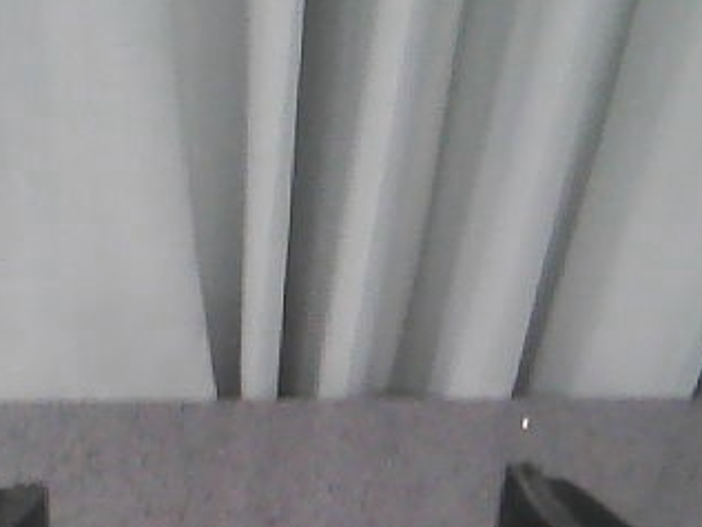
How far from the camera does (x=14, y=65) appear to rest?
59.4cm

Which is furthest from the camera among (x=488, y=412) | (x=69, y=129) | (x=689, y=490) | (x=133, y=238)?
(x=488, y=412)

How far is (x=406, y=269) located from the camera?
2.451 ft

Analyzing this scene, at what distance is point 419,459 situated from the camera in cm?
70.0

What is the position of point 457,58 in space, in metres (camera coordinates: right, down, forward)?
(0.065, -0.125, 0.677)

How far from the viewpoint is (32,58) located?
593mm

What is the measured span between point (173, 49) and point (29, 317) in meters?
0.196

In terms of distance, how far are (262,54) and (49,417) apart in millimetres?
270

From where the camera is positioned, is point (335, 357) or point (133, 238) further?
point (335, 357)

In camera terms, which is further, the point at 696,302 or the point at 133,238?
the point at 696,302

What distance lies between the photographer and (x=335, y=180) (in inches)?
27.21

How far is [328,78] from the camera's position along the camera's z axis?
2.176ft

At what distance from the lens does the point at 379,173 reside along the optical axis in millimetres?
674

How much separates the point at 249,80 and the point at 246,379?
0.218m

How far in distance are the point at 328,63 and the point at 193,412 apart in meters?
0.243

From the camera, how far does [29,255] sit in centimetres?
65.5

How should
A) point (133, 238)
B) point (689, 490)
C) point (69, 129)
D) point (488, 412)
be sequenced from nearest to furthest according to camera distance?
point (69, 129) → point (133, 238) → point (689, 490) → point (488, 412)

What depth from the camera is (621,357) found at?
797mm

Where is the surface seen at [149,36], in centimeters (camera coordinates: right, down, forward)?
(-11.1, -12.4, 59.4)

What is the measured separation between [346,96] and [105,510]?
286 mm

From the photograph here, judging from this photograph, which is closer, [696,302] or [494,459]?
[494,459]

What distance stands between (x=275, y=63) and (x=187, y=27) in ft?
0.182

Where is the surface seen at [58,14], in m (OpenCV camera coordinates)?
(-0.157, -0.134, 0.579)
